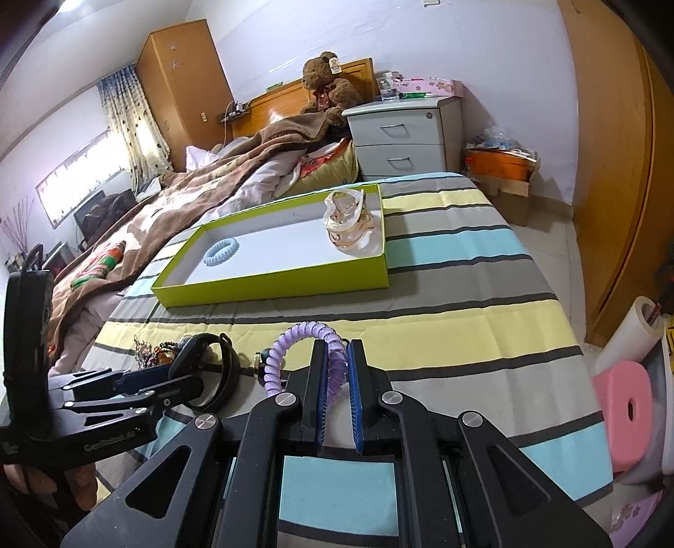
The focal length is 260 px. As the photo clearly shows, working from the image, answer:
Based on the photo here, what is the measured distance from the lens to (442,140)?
2.539ft

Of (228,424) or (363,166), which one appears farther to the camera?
(363,166)

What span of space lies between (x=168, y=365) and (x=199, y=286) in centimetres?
8.8

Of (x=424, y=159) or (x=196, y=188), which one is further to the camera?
(x=196, y=188)

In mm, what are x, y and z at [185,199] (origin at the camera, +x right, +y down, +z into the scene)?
(-667, -374, 981)

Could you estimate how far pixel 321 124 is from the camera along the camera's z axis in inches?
41.36

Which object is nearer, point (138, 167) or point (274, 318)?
point (274, 318)

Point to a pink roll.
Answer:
[630,405]

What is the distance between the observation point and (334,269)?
0.667ft

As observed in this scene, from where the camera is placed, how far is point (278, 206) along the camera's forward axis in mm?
336

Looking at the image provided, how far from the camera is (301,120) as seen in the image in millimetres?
1060

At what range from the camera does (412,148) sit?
85.7 centimetres

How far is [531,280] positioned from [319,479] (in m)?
0.213

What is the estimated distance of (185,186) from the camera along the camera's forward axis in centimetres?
136.5

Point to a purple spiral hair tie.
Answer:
(292, 338)

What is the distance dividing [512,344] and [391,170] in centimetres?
98.1

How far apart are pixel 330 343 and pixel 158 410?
0.121 m

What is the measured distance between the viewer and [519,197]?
0.873 m

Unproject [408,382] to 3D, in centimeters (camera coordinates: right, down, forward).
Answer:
(4.5, 6.1, 14.7)
